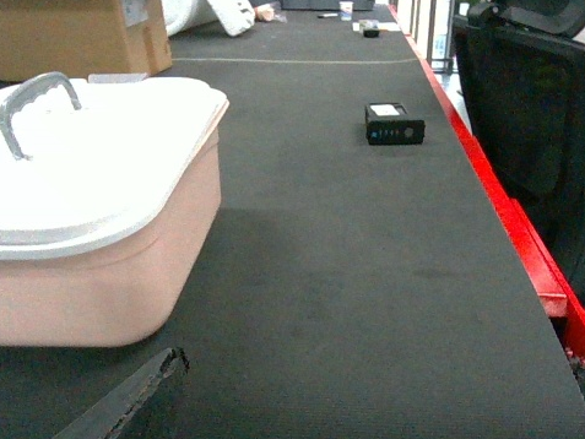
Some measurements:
Does the gap between the lens and the spot at [548, 82] exceed 0.7 m?
Answer:
yes
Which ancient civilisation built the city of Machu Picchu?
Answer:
The Inca
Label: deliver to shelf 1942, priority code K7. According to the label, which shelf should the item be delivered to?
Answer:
It should be delivered to shelf 1942.
What's the range from the camera to the surface at [577, 75]?
Answer:
0.800 m
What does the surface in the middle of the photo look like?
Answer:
A flat, dark grey surface
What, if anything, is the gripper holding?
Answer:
Nothing that can be seen
I want the depth gap: how far behind the surface at [103, 353] is the surface at [574, 70]?
Answer:
0.375 m
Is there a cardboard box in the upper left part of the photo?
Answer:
Yes, there is.
